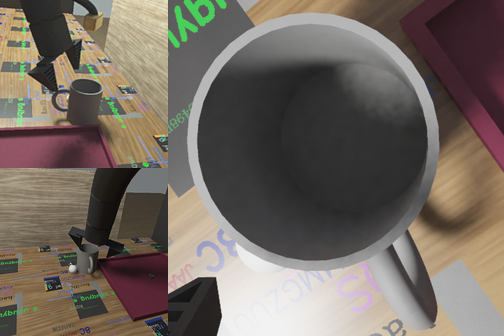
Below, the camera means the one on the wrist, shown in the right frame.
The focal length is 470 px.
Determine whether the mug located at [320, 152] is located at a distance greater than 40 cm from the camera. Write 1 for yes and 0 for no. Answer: 0
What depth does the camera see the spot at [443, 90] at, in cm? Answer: 20.5
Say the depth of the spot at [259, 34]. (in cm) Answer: 13.2
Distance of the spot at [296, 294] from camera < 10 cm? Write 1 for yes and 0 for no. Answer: 0
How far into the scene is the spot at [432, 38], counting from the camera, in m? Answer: 0.189
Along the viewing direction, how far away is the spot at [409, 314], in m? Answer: 0.143
